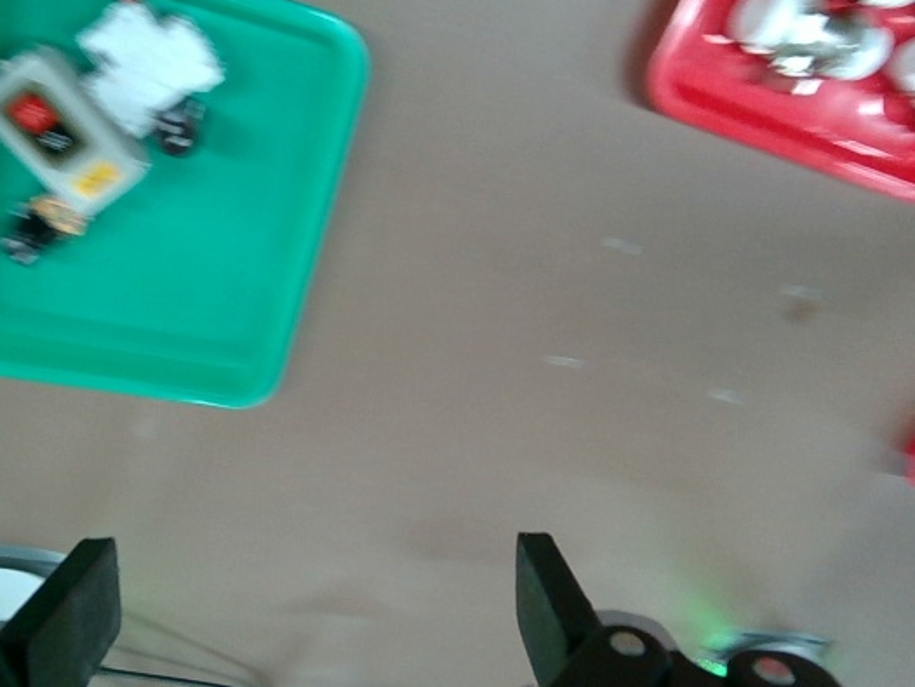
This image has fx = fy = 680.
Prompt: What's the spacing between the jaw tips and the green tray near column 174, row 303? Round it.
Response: about 0.43 metres

